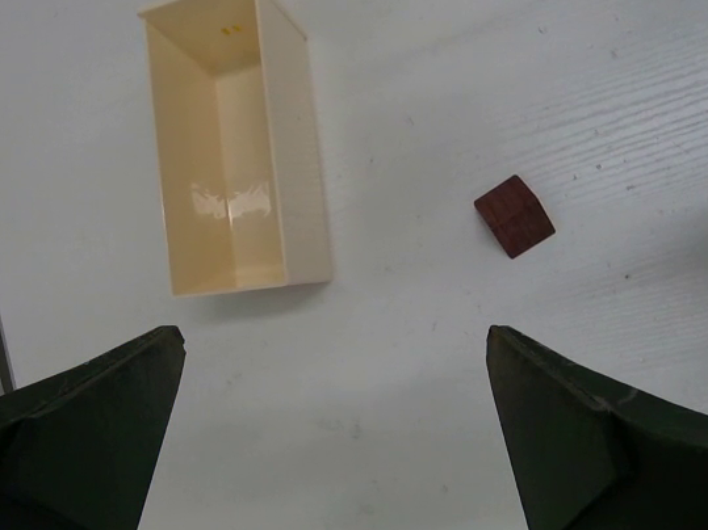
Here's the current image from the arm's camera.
Report the depth value at the surface at (233, 58). (in millimeters) Don't use digits.
three hundred forty-three millimetres
How far is the surface at (702, 42) from where the picture was taken, in millimeters? Don't use digits.
two hundred seventy-one millimetres
how far between the surface at (465, 461) and the surface at (702, 42)
(in millimeters) Don't use digits.
two hundred sixty-four millimetres
Please give distance of the surface at (168, 3) from the surface at (636, 287). (in millimeters) Don't use digits.
three hundred millimetres
